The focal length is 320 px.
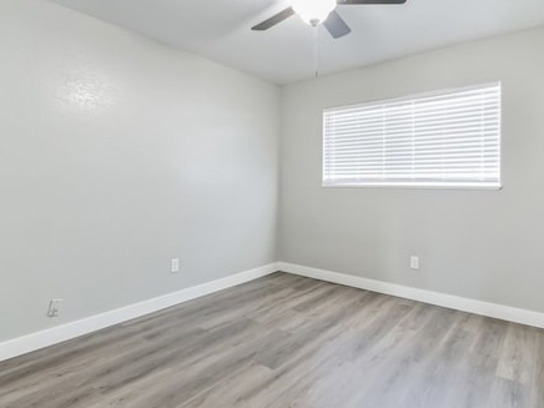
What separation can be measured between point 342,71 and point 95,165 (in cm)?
278

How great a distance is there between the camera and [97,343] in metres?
2.53

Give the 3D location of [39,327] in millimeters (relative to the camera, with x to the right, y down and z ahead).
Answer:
(-1678, 891, 2480)

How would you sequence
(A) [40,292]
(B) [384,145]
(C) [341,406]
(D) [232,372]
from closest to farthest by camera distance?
(C) [341,406]
(D) [232,372]
(A) [40,292]
(B) [384,145]

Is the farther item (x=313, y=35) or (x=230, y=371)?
(x=313, y=35)

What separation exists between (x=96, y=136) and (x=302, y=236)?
256 centimetres

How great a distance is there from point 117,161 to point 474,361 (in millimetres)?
3137

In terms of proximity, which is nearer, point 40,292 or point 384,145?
point 40,292

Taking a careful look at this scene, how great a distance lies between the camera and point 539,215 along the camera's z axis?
8.19 ft

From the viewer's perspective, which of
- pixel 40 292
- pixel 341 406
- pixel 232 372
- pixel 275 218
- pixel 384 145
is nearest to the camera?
pixel 341 406

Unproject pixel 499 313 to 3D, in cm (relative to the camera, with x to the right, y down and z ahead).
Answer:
(202, 97, 271)

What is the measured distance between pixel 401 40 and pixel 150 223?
2876mm

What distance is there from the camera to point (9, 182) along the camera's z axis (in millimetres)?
2308

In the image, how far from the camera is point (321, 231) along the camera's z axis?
399 cm

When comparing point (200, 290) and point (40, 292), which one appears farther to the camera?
point (200, 290)

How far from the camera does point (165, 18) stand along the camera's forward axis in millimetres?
2579

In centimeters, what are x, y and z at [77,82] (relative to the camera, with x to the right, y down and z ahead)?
(-150, -95, 257)

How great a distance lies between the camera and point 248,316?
2941mm

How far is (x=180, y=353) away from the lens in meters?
2.35

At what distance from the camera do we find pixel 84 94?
8.57ft

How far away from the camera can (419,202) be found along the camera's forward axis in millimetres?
3148

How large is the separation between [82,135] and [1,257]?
1012mm

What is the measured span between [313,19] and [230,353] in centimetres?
227
